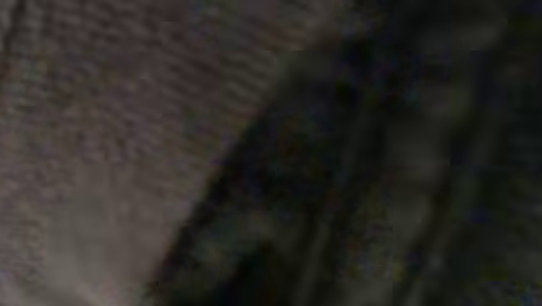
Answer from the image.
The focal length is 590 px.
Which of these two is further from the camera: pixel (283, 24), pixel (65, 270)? Pixel (65, 270)
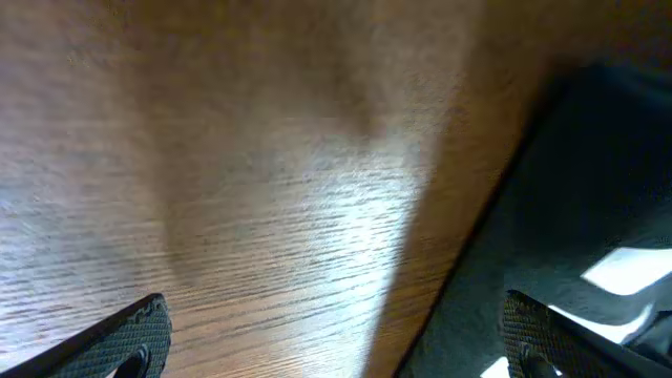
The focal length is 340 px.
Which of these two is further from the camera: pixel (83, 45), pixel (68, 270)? Pixel (68, 270)
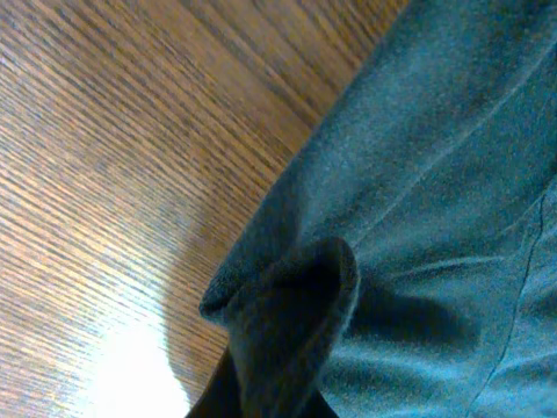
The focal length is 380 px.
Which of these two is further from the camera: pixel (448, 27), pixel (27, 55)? Pixel (448, 27)
